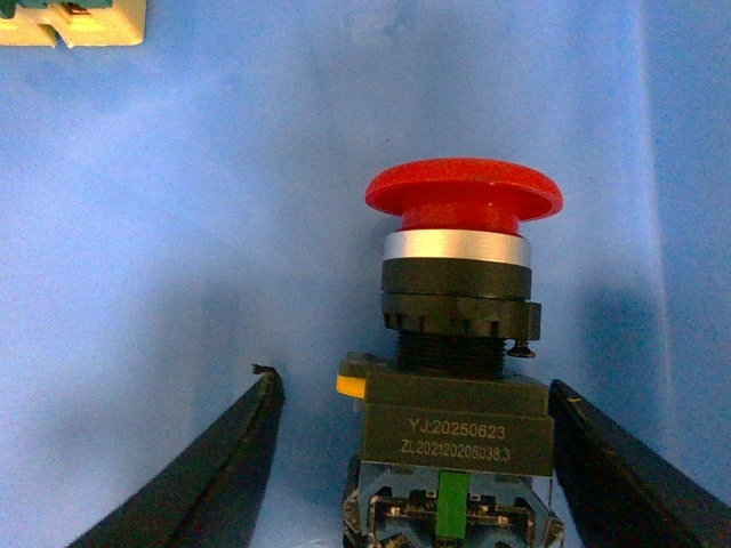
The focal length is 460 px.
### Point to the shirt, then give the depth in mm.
I can't tell, because I don't see any shirt.

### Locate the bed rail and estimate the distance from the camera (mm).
The camera can't see the bed rail from here.

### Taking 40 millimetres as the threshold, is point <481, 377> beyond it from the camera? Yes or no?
Yes.

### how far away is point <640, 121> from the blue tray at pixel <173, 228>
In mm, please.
That's roughly 121 millimetres.

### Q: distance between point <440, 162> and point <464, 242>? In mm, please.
Roughly 14 millimetres.

